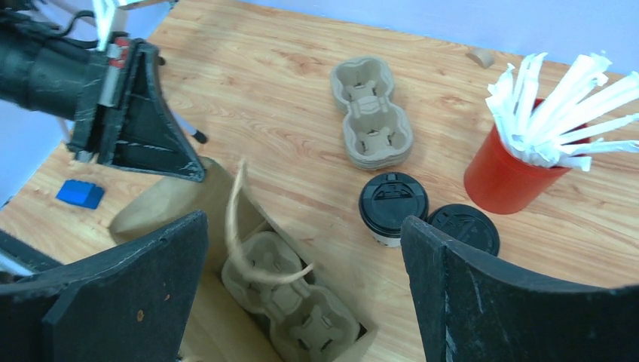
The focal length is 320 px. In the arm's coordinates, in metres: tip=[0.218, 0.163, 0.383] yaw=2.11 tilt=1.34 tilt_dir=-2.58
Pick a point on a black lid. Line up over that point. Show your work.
Black lid: pixel (393, 197)
Spot straight below the gripper: (343, 302)
Error right in the image ≈ 0.075 m
Error up in the image ≈ 0.115 m
Image right, in the arm's axes = (cos(yaw), sin(yaw)) = (cos(2.11), sin(2.11)) = (-0.513, 0.858)
Image up, in the arm's axes = (-sin(yaw), cos(yaw)) = (-0.858, -0.513)
Move = error right × image right + error up × image up = 0.075 × (-0.513, 0.858) + 0.115 × (-0.858, -0.513) = (-0.137, 0.005) m
Goal = tip + move = (0.218, 0.163) + (-0.137, 0.005) = (0.081, 0.168) m
Distance to move = √((-0.137)² + 0.005²) = 0.137 m
Lined up before moving (within 0.02 m)? 0.137 ≥ 0.02, so no
